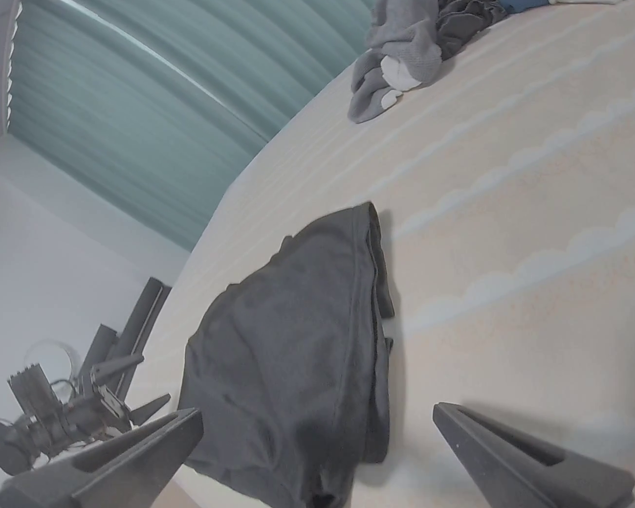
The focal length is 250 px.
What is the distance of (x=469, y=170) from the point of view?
0.163 metres

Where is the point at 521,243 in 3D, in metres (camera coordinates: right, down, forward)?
(0.103, -0.008, 0.109)

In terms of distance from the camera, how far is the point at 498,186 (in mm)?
137

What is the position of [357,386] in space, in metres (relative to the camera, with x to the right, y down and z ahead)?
(0.021, 0.068, 0.120)

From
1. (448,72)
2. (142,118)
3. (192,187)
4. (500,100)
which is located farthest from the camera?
(192,187)

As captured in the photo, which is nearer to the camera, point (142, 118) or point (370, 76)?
point (370, 76)

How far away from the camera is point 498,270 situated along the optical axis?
11.2 cm

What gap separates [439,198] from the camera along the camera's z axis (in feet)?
0.561

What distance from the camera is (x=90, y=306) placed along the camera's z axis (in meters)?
1.892

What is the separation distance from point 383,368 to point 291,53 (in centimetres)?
164.9

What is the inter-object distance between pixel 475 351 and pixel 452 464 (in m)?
0.050

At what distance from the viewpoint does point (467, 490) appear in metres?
0.064

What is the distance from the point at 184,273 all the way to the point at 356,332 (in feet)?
3.470

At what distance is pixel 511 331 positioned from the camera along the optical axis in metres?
0.092

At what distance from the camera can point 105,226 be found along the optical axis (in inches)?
79.91

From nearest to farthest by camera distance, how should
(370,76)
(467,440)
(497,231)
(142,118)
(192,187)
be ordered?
(467,440)
(497,231)
(370,76)
(142,118)
(192,187)

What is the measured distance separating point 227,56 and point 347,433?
70.40 inches

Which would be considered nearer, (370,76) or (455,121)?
(455,121)

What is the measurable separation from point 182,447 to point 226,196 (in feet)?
4.910

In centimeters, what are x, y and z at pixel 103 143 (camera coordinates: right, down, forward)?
(-176.9, -98.4, 165.6)

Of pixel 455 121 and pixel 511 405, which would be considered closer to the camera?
pixel 511 405

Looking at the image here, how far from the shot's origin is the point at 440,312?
0.407 feet

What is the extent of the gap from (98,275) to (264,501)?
2.910 m
